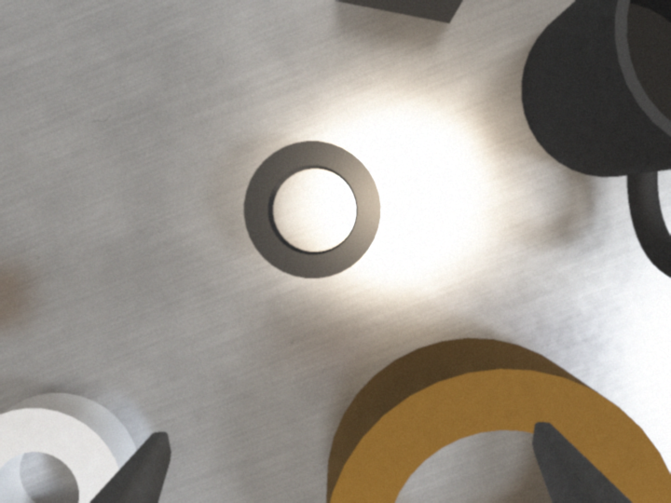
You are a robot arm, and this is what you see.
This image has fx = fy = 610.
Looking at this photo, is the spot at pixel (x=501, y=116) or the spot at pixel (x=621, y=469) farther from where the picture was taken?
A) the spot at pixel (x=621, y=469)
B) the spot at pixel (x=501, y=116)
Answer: B) the spot at pixel (x=501, y=116)
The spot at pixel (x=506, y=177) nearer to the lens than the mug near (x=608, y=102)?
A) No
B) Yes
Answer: A) No
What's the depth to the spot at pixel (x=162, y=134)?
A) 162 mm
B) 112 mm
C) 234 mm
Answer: C) 234 mm
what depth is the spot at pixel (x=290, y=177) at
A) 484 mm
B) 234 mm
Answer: B) 234 mm
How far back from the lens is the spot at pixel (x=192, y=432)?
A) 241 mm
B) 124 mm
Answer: A) 241 mm
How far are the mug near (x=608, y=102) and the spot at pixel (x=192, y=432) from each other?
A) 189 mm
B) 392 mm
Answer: A) 189 mm
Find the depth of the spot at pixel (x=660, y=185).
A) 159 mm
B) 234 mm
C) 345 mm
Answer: B) 234 mm
